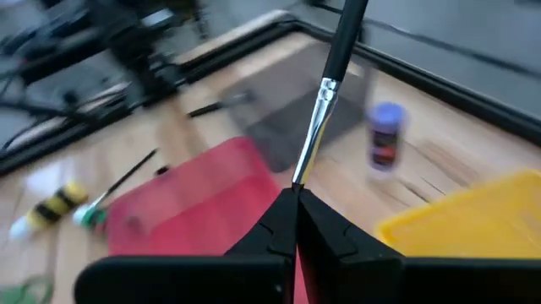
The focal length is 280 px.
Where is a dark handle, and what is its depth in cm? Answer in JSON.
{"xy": [344, 38], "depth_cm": 10.2}
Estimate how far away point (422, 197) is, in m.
0.311
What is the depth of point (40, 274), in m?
0.365
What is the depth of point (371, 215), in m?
0.310
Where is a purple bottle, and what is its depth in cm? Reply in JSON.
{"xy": [387, 113], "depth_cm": 27.2}
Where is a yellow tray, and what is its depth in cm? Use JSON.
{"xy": [482, 224], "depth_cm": 26.2}
